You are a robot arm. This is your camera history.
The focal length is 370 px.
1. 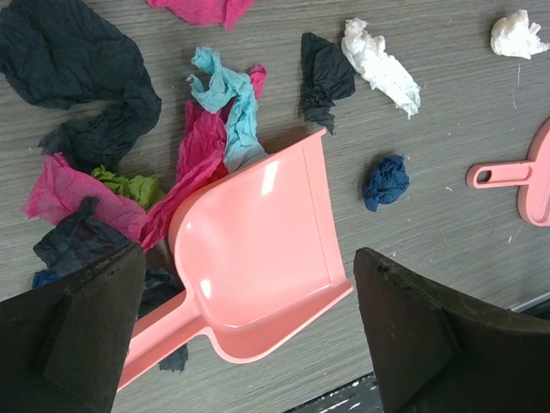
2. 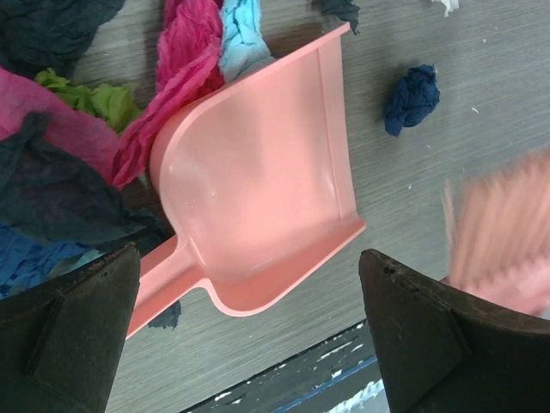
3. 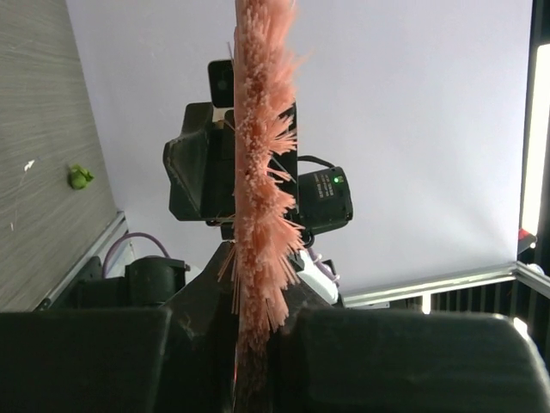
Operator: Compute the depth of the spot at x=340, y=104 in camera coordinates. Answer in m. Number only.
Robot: 0.780
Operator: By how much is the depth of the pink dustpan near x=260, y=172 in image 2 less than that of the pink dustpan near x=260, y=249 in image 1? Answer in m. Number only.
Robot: 0.051
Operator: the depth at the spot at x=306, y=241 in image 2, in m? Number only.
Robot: 0.261
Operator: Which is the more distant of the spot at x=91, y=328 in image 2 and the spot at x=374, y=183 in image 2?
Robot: spot at x=374, y=183 in image 2
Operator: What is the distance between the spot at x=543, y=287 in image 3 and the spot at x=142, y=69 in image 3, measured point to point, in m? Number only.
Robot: 0.997
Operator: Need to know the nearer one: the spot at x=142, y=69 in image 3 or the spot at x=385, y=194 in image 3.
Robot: spot at x=142, y=69 in image 3
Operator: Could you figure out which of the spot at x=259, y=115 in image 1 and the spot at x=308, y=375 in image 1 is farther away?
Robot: spot at x=308, y=375 in image 1
